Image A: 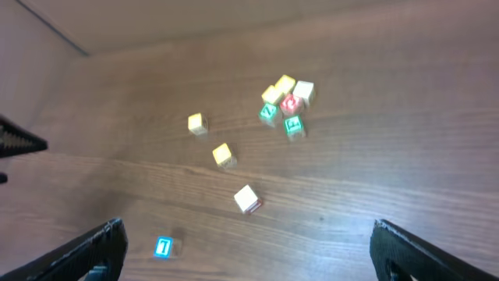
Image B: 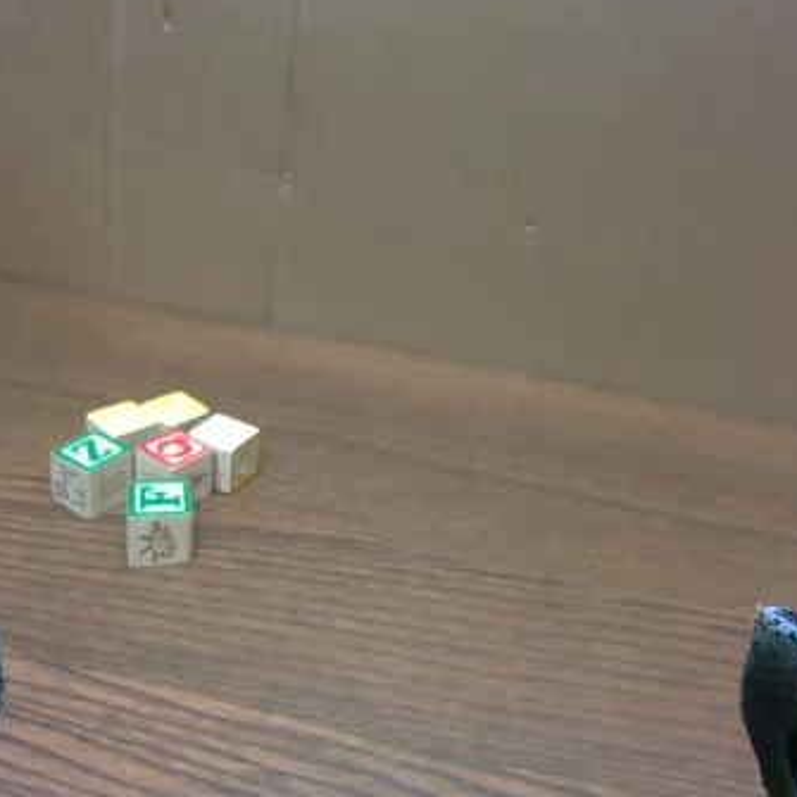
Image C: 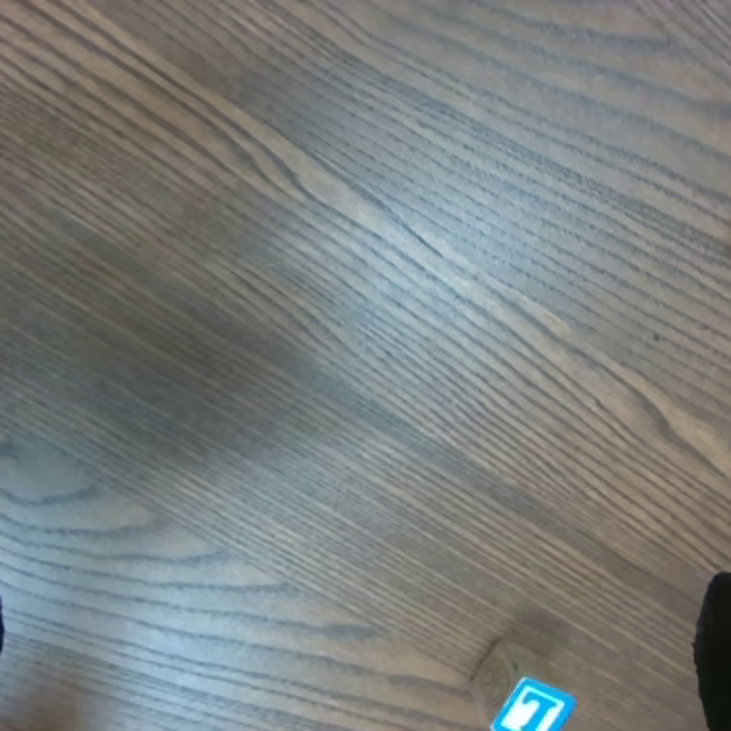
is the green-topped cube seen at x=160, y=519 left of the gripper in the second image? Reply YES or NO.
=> YES.
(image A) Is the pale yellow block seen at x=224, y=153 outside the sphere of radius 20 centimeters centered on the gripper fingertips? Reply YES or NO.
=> YES.
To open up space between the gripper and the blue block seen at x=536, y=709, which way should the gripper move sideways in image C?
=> Left.
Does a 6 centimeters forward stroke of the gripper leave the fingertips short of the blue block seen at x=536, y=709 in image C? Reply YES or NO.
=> YES.
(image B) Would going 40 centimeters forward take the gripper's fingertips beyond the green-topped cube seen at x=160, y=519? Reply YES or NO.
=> YES.
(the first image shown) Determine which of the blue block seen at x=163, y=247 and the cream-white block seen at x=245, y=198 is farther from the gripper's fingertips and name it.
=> The blue block.
